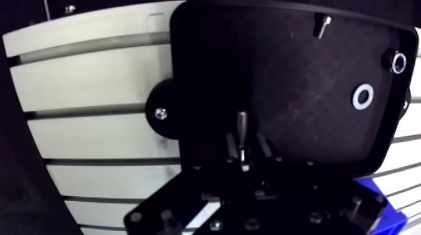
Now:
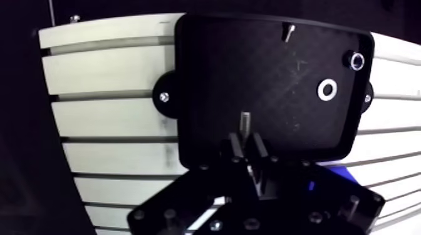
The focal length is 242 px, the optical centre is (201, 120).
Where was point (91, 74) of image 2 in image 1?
[68, 85]
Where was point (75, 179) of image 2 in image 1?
[66, 201]
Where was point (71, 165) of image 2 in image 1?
[59, 188]
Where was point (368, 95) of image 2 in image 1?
[405, 102]
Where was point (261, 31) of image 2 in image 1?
[287, 24]
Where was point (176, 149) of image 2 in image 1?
[179, 170]
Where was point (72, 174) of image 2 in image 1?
[61, 196]
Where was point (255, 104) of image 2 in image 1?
[278, 116]
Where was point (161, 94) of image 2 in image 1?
[158, 110]
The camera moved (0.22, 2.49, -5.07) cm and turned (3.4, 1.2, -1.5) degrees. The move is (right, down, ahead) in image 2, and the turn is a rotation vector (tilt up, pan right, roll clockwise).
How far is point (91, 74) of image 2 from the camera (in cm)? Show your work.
Same point in image 1: (68, 85)
Lens distortion: too large to triangulate
Estimated depth ≈ 21.0 cm
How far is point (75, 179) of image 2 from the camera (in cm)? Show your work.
Same point in image 1: (66, 201)
Lens distortion: too large to triangulate
Estimated depth ≈ 26.3 cm
